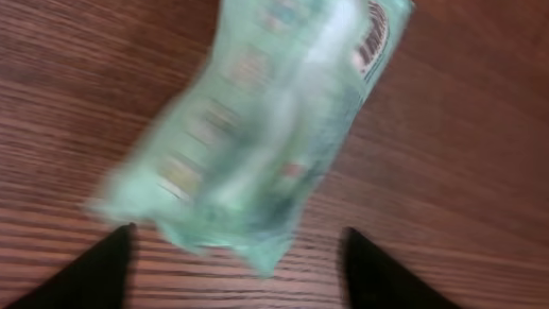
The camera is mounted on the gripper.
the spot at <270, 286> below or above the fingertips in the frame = below
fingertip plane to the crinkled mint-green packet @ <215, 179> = 3.1 cm
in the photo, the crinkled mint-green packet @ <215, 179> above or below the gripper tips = above
